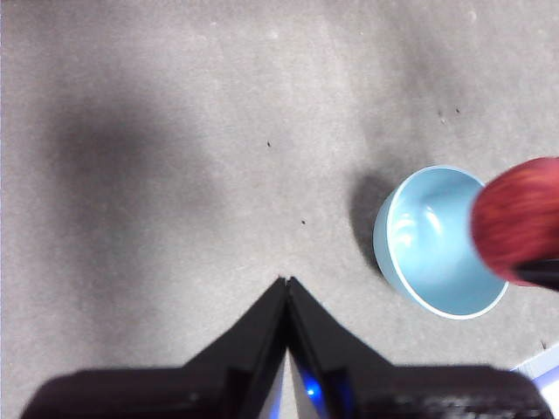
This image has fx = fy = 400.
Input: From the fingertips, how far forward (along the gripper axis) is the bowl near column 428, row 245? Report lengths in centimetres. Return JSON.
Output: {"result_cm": 23.0}
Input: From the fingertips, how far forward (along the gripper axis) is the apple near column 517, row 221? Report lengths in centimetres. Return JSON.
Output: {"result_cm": 9.2}
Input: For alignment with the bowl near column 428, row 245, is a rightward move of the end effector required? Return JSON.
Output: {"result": true}
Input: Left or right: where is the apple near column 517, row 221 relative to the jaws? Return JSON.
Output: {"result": "right"}
